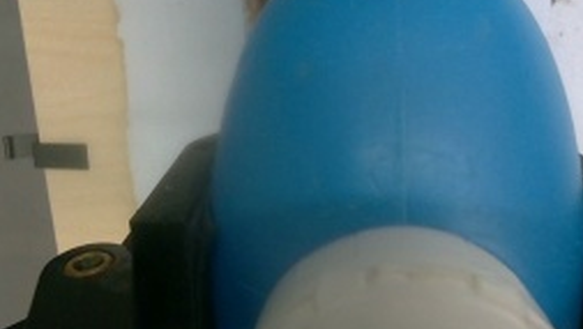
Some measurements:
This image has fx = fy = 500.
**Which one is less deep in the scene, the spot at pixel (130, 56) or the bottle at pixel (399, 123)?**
The bottle at pixel (399, 123)

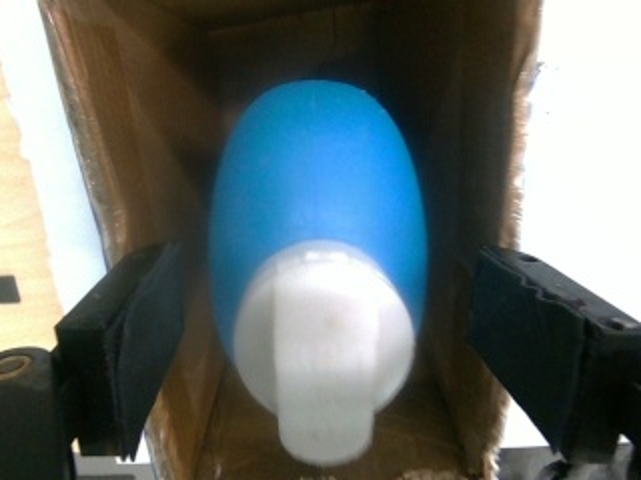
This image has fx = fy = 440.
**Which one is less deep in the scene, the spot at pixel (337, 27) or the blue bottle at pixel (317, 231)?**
The blue bottle at pixel (317, 231)

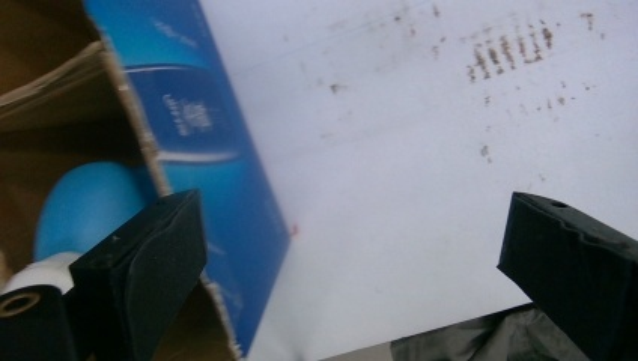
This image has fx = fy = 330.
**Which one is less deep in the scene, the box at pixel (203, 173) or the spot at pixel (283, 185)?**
The box at pixel (203, 173)

